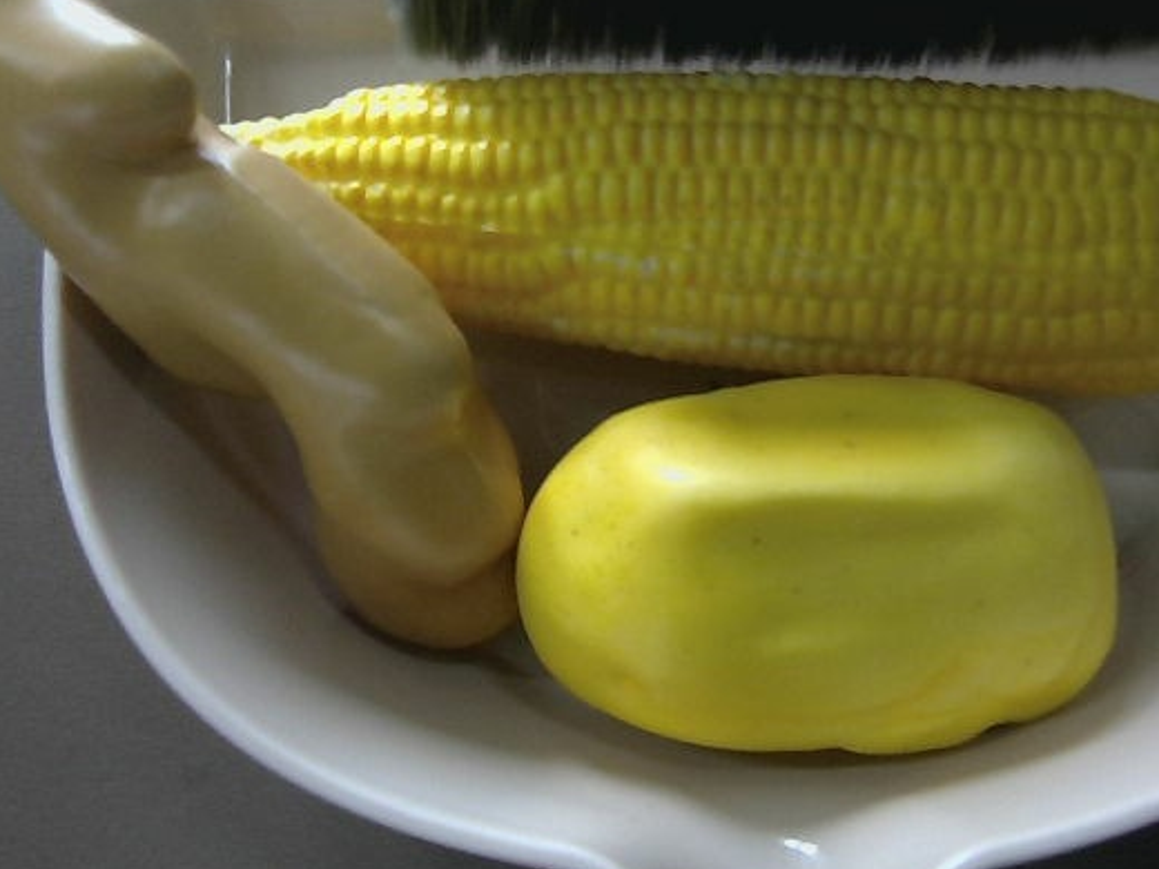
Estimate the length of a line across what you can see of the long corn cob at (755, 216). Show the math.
True span ≈ 4.5 cm
Edges: (747, 366), (763, 77)
Apparent span = sqrt((763 - 747)^2 + (366 - 77)^2) = 289 px
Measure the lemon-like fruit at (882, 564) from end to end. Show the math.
True span ≈ 8.7 cm
Edges: (520, 564), (1115, 564)
Apparent span = 1115 - 520 = 595 px
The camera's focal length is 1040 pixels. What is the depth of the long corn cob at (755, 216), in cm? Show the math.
Distance = focal length * true span / apparent span = 1040 * 4.5 / 289 = 16.2 cm
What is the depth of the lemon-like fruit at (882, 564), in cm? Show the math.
Distance = focal length * true span / apparent span = 1040 * 8.7 / 595 = 15.2 cm
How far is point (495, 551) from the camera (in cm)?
15.7
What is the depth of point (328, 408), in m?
0.141
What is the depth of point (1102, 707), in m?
0.154
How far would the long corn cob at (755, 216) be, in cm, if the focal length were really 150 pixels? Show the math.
Distance = focal length * true span / apparent span = 150 * 4.5 / 289 = 2.3 cm
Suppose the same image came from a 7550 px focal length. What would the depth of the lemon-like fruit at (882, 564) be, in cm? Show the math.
Distance = focal length * true span / apparent span = 7550 * 8.7 / 595 = 110.4 cm
